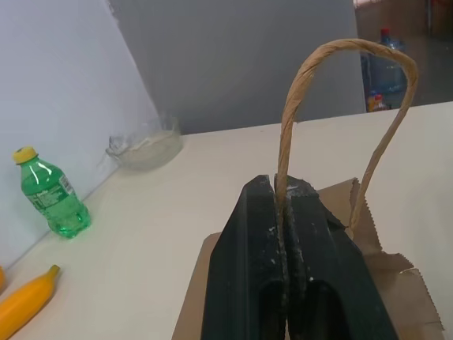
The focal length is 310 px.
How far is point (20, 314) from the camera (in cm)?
37.3
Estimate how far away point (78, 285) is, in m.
0.415
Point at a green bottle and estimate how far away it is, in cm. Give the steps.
Location: (46, 187)
Edge pixels: (18, 150), (80, 231)
Size in the image = √((80 − 18)² + (231 − 150)²) = 102 px
Actual size ≈ 16.3 cm
Depth = focal length × actual size ÷ size in the image = 310 × 16.3 ÷ 102 = 49.5 cm
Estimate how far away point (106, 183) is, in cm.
67.3
